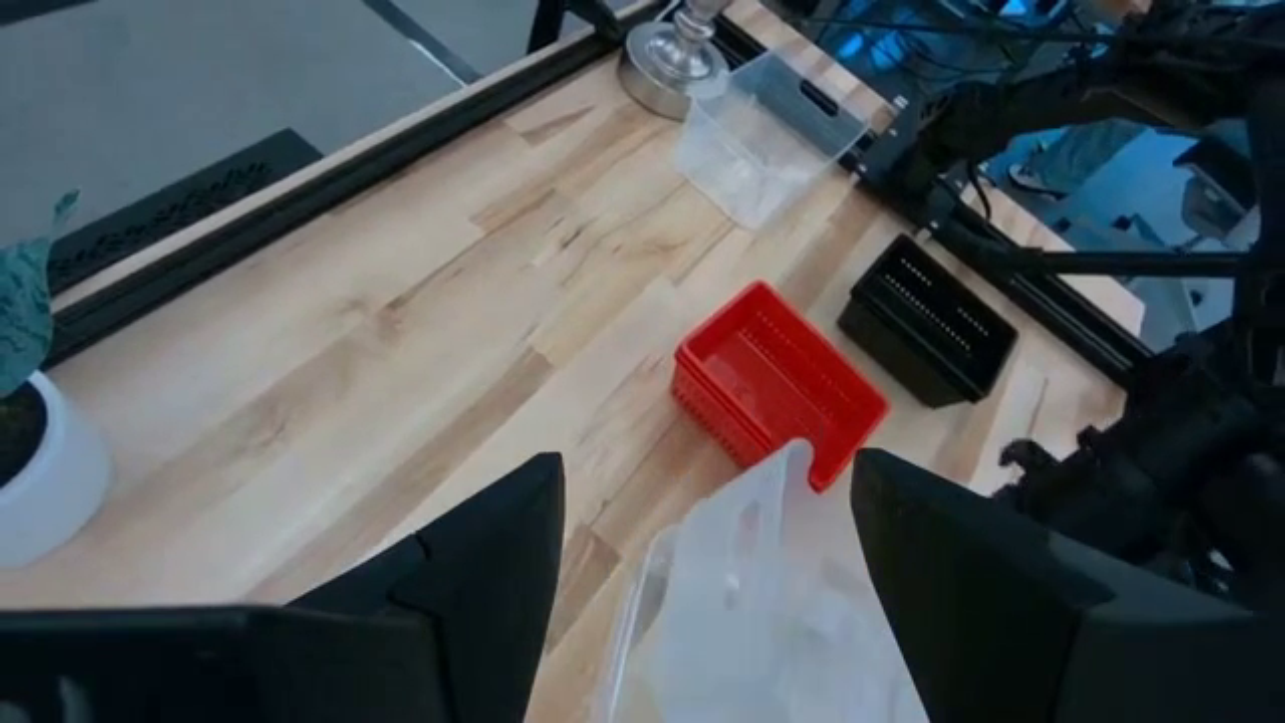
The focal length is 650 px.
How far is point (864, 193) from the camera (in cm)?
78.8
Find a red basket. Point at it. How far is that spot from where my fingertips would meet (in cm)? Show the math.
Where the fingertips would meet: pixel (709, 481), depth: about 11.0 cm
Red basket: pixel (769, 388), depth: about 58.2 cm
Ahead = object depth - fingertip depth = 58.2 - 11.0 = 47.2 cm
Right of the fingertips: about 9.8 cm
Down from the fingertips: about 0.0 cm
Total distance = sqrt(ahead^2 + right^2 + down^2) = sqrt(47.2^2 + 9.8^2 + 0.0^2) = 48.2 cm
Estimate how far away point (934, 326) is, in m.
0.64
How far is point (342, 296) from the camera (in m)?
0.49
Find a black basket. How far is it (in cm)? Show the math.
Location: (916, 320)
Opposite edges: (865, 276), (992, 387)
Size in the image = sqrt((992 - 865)^2 + (387 - 276)^2) = 169 px
Actual size: about 15.6 cm
Depth = focal length * actual size / size in the image = 650 * 15.6 / 169 = 60.0 cm
